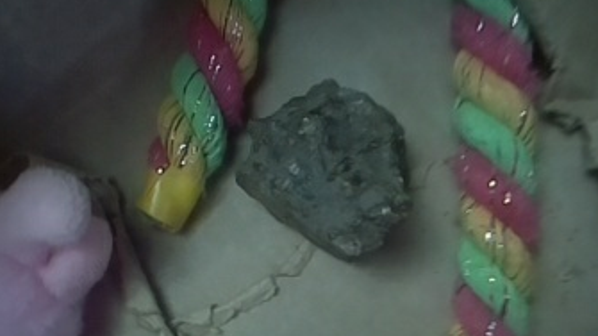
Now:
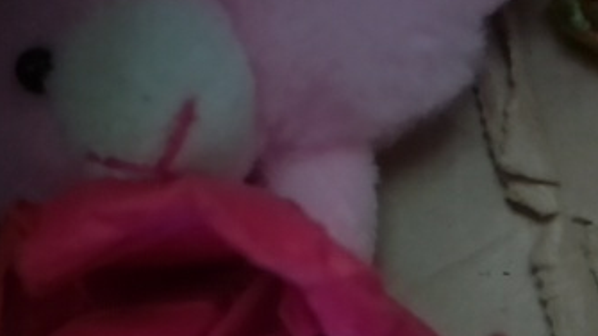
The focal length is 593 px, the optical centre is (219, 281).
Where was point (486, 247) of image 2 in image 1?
out of view
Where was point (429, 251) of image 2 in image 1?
out of view
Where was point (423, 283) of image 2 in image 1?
out of view
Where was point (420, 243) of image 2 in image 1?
out of view
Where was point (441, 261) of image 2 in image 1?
out of view
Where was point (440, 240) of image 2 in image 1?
out of view
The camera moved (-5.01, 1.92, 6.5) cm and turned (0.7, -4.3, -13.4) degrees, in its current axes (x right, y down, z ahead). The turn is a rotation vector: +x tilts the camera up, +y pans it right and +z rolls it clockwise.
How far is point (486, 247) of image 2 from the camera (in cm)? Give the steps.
In image 1: out of view, so can't triangulate
Depth: about 8.0 cm
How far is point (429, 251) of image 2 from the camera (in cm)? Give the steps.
In image 1: out of view, so can't triangulate
Depth: about 8.2 cm
